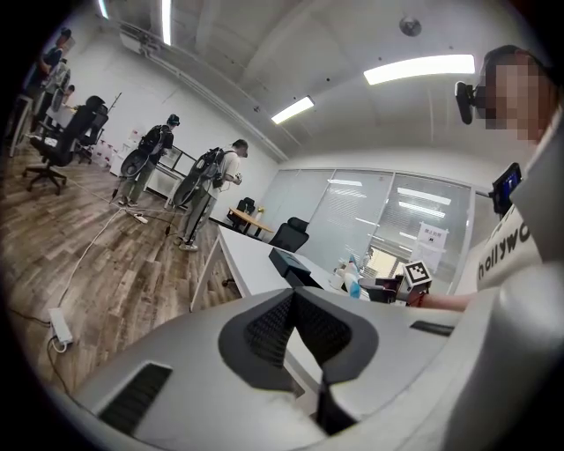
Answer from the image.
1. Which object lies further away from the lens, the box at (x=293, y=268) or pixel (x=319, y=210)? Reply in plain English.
That's pixel (x=319, y=210).
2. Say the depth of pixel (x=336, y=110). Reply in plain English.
Its depth is about 7.7 ft.
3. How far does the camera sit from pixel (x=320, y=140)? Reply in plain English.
I'd estimate 10.9 ft.
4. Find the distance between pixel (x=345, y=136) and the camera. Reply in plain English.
Maybe 8.8 ft.
